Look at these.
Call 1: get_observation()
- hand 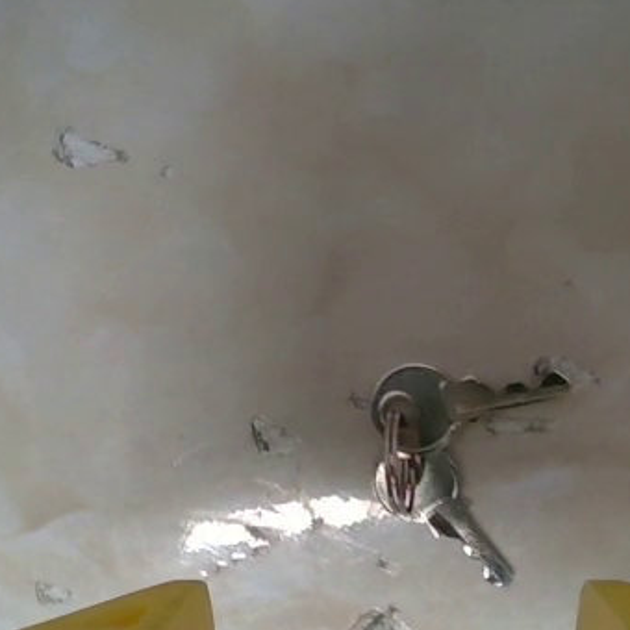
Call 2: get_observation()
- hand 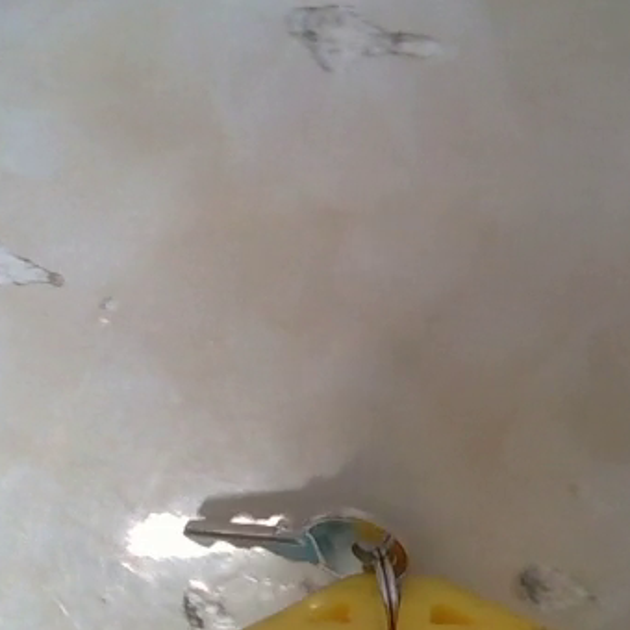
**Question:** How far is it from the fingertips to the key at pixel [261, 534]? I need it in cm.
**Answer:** 2.1

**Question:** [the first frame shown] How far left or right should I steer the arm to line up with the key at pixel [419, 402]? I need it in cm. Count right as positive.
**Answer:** 0.4

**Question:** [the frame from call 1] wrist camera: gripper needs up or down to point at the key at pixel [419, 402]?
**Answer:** up

